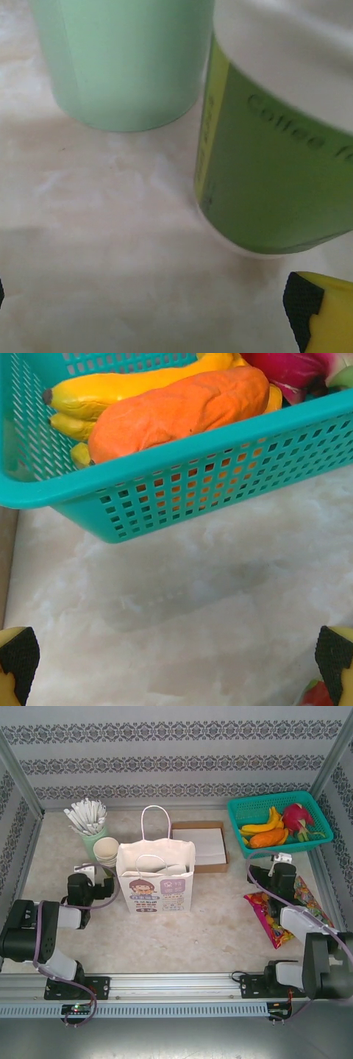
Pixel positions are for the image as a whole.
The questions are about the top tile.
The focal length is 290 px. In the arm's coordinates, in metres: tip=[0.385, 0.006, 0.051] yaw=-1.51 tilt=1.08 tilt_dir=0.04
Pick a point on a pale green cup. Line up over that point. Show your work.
Pale green cup: pixel (123, 62)
Spot straight below the gripper: (138, 309)
Error right in the picture ≈ -0.011 m
Error up in the picture ≈ 0.099 m
Picture right, in the arm's axes = (cos(yaw), sin(yaw)) = (cos(-1.51), sin(-1.51)) = (0.061, -0.998)
Picture up, in the arm's axes = (-sin(yaw), cos(yaw)) = (0.998, 0.061)
Move = error right * picture right + error up * picture up = -0.011 * (0.061, -0.998) + 0.099 * (0.998, 0.061) = (0.098, 0.017) m
Target = tip + move = (0.385, 0.006) + (0.098, 0.017) = (0.483, 0.023) m
Length of the move = sqrt(0.098^2 + 0.017^2) = 0.099 m
Already lined up (within 0.02 m)? 0.099 >= 0.02, so no
